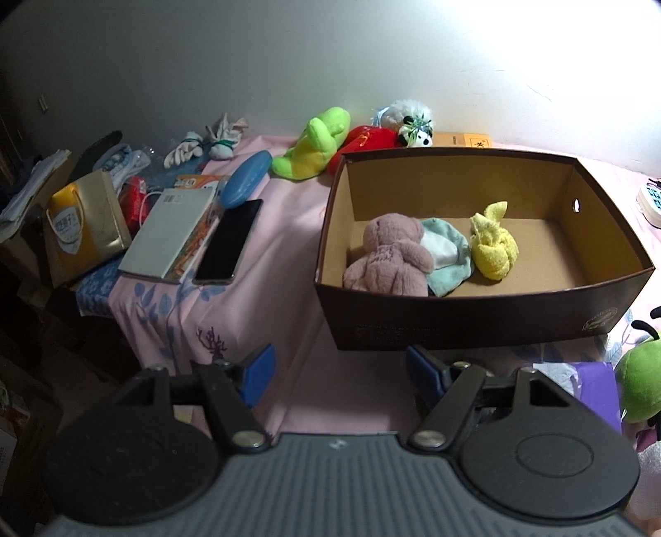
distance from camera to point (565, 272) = 13 in
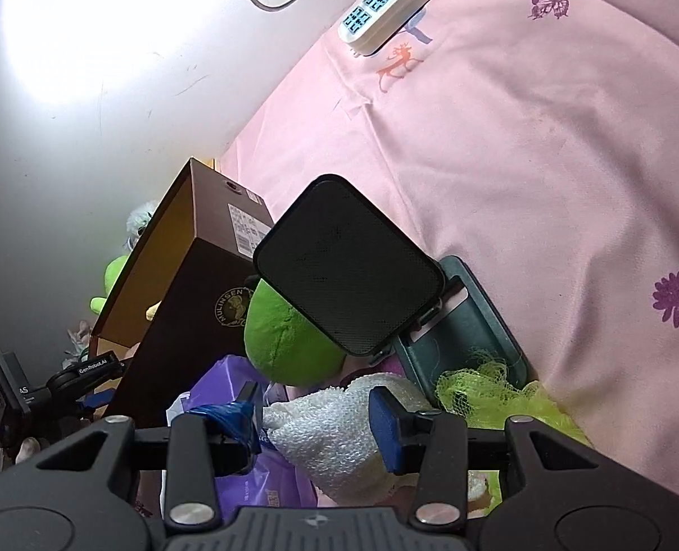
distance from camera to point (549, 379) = 8 in
